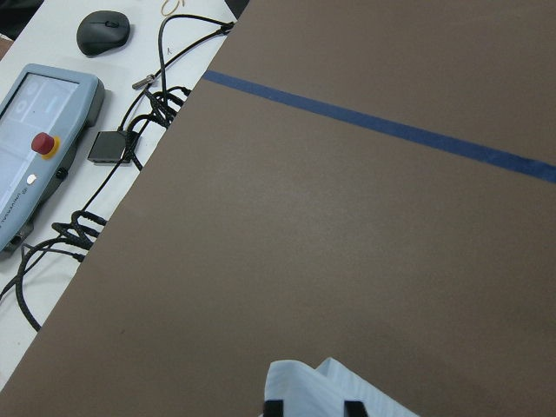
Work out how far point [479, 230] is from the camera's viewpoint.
22.0 centimeters
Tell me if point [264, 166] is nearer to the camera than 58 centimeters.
yes
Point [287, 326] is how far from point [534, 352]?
12.8 centimeters
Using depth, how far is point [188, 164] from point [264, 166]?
7.2 centimeters
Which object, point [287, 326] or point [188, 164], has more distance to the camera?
point [188, 164]
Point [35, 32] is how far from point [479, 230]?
91.7 centimeters
